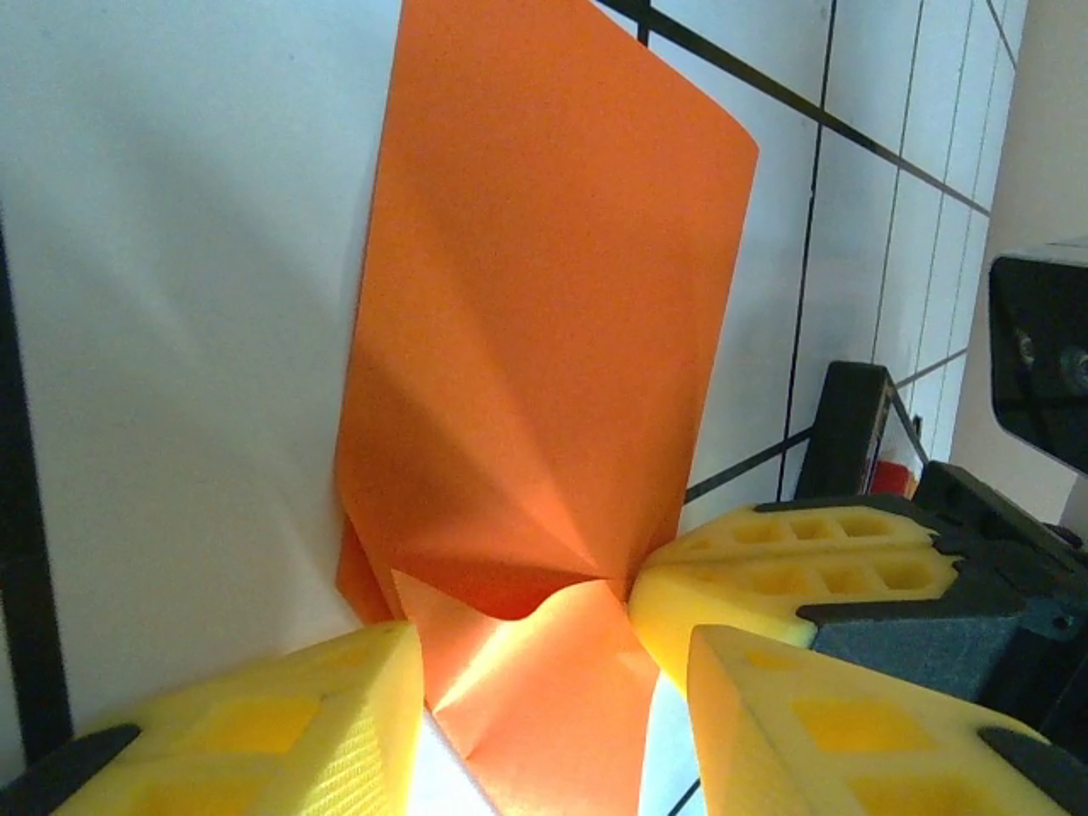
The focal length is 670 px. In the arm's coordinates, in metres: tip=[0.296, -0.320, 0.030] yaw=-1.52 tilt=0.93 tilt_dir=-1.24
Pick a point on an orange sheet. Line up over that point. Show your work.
Orange sheet: pixel (561, 194)
Going straight down, the gripper lands at: (452, 612)
Error right in the picture ≈ 0.028 m
Error up in the picture ≈ 0.064 m
Picture right, in the arm's axes = (cos(yaw), sin(yaw)) = (cos(-1.52), sin(-1.52)) = (0.051, -0.999)
Picture up, in the arm's axes = (-sin(yaw), cos(yaw)) = (0.999, 0.051)
Move = error right * picture right + error up * picture up = 0.028 * (0.051, -0.999) + 0.064 * (0.999, 0.051) = (0.065, -0.025) m
Target = tip + move = (0.296, -0.320) + (0.065, -0.025) = (0.361, -0.345) m
Length of the move = sqrt(0.065^2 + (-0.025)^2) = 0.070 m
Lined up to begin with (within 0.02 m)? 0.070 >= 0.02, so no
